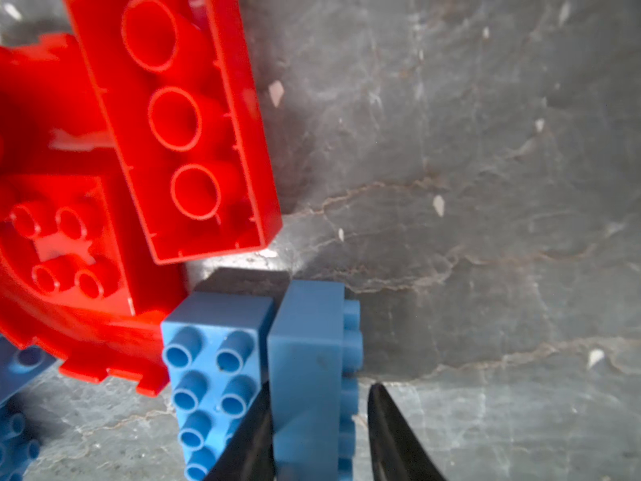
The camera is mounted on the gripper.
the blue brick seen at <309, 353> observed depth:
3 inches
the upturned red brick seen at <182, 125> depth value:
3 inches
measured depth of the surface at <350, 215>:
3 inches
